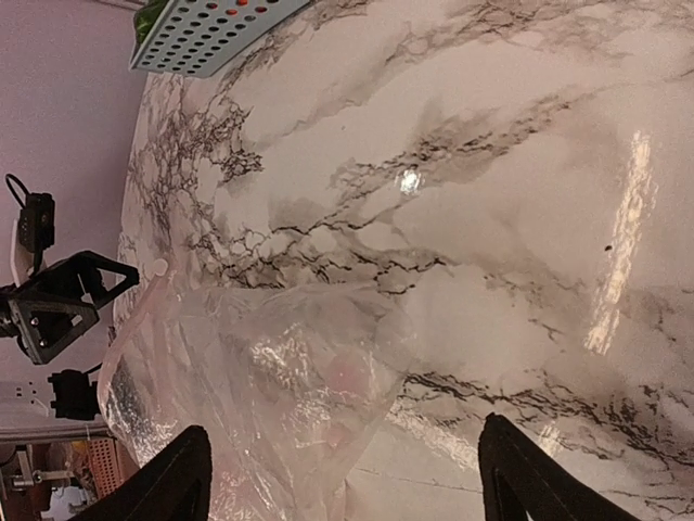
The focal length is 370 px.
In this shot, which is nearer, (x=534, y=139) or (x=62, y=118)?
(x=534, y=139)

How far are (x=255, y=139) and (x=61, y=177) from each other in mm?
622

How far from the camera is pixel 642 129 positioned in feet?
0.281

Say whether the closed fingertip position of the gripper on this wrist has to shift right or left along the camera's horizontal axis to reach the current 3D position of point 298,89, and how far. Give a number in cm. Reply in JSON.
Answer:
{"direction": "left", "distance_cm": 2.6}

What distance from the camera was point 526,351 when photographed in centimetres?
11.5

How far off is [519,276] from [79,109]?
2.702 feet

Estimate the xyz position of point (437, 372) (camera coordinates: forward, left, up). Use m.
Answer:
(0.141, -0.040, -0.046)

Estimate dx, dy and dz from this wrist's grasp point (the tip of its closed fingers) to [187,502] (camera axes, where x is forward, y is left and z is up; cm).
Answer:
(-1.4, 4.1, -1.3)

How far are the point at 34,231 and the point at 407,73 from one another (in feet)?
1.105

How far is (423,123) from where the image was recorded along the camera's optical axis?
0.151 meters

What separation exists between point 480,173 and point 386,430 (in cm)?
11.8

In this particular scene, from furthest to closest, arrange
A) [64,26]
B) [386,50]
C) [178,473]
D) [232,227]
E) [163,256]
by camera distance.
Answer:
[64,26] > [163,256] > [232,227] > [386,50] > [178,473]

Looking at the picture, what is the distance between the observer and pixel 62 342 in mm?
261

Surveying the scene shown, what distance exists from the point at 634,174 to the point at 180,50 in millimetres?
327

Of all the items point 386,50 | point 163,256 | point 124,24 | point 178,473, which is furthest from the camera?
point 124,24

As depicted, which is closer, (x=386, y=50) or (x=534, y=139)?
(x=534, y=139)

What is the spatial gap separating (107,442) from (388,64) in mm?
1081

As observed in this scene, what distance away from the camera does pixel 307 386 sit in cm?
19.4

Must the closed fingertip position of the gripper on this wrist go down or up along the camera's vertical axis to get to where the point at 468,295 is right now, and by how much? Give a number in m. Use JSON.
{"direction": "up", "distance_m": 0.038}

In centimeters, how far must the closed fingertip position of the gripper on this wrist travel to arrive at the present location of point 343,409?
8.7

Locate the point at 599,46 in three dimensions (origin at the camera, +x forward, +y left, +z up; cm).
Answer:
(9.3, -9.0, 7.3)

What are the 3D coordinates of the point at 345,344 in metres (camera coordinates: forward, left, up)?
(0.179, -0.003, -0.042)

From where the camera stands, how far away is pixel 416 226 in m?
0.152

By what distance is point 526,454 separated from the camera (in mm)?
71

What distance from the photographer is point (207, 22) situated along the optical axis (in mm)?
227

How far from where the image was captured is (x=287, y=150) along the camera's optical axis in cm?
22.4
